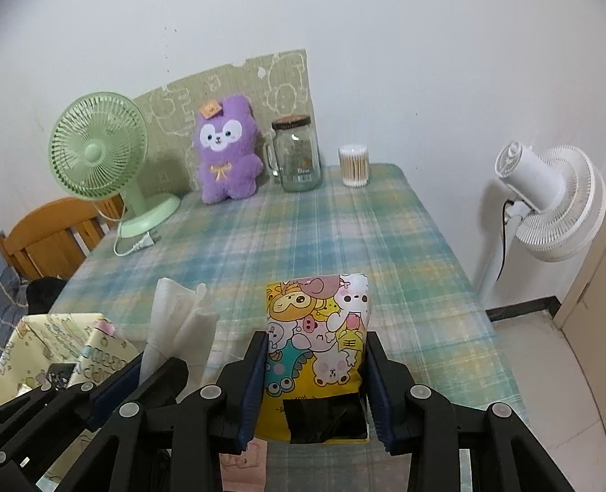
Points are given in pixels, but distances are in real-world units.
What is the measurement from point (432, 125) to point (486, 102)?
0.163m

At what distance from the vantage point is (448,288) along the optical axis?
0.274 metres

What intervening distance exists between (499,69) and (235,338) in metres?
0.758

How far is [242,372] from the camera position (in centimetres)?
8.6

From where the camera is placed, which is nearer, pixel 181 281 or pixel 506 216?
pixel 181 281

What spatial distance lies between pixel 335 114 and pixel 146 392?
585 millimetres

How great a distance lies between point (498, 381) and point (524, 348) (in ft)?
3.391

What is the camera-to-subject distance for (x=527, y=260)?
0.756 m

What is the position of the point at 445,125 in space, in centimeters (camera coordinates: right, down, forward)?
(32.1, -28.5, 53.4)

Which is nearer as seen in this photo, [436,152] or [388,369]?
[388,369]

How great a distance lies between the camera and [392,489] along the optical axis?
130mm

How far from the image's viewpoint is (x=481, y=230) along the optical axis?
0.687m

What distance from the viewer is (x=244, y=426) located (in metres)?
0.066

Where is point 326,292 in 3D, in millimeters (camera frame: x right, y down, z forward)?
(10, 20, 117)

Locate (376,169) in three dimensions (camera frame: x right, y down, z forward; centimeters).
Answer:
(15.8, -16.7, 57.2)

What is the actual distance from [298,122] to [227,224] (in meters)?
0.216

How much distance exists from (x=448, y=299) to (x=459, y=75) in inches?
20.55

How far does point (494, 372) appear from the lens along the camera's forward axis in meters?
0.183

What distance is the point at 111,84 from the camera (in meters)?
0.470

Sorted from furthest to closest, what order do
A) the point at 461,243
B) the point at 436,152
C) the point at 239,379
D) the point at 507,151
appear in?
the point at 461,243 > the point at 436,152 > the point at 507,151 > the point at 239,379

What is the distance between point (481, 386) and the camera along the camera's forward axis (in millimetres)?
177

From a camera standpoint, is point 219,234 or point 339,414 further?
point 219,234

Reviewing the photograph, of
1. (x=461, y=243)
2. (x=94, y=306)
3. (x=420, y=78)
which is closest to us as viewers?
(x=94, y=306)
